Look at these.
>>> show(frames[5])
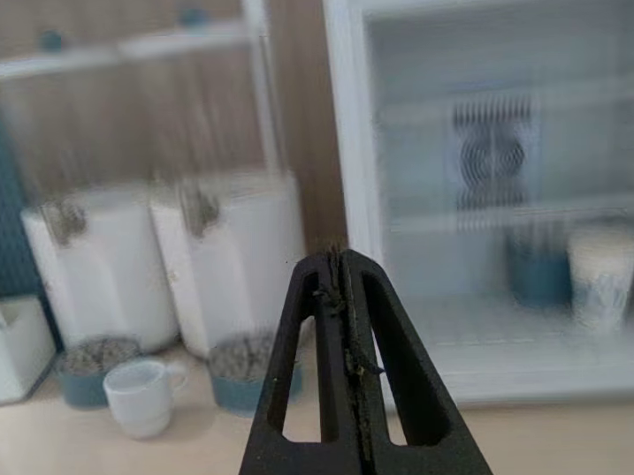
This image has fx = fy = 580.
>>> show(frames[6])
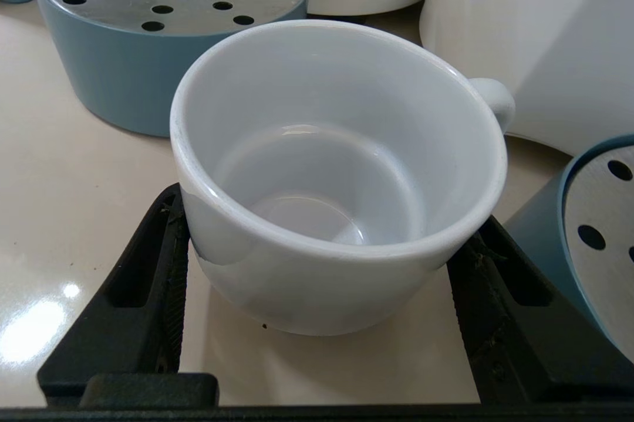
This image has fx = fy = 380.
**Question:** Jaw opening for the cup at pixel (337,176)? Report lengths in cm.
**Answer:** 6.5

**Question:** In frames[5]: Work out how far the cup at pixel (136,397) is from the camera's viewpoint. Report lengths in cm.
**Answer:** 66.5

